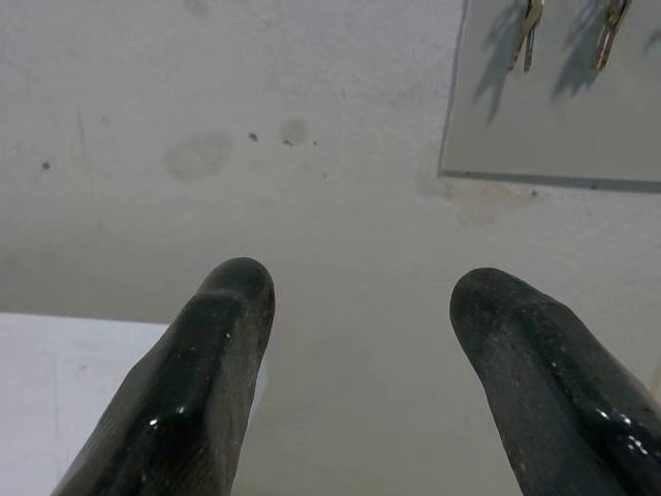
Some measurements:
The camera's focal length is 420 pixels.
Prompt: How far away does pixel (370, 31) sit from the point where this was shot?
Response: 36.6 cm

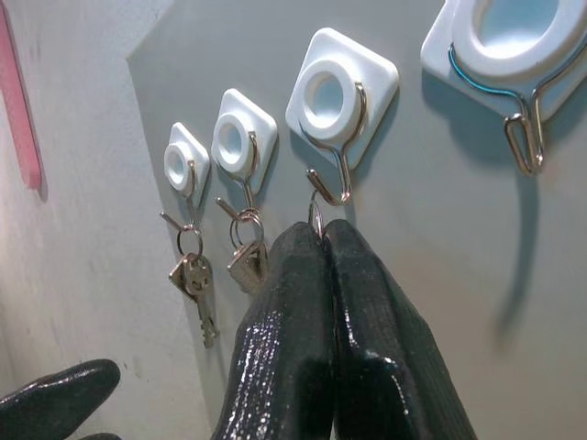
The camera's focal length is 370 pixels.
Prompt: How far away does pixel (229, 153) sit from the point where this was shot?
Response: 18.4 cm

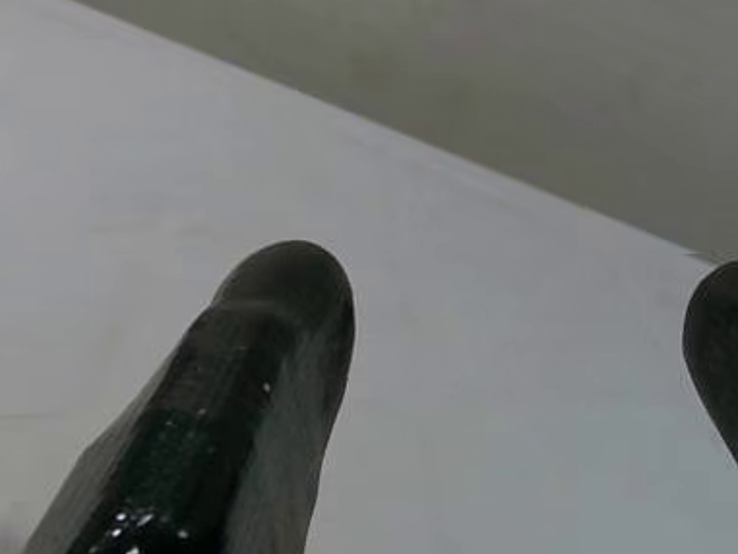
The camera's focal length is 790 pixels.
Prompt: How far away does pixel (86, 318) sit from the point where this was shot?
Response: 28.6 cm

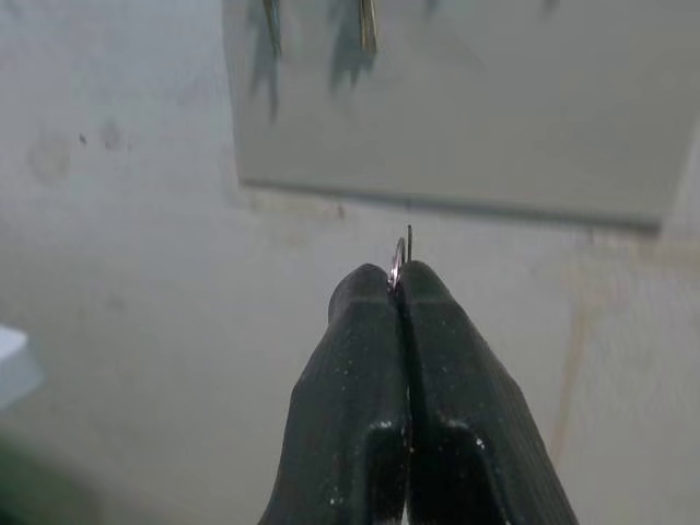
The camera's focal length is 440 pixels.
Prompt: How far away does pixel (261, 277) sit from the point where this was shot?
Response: 39.5 cm

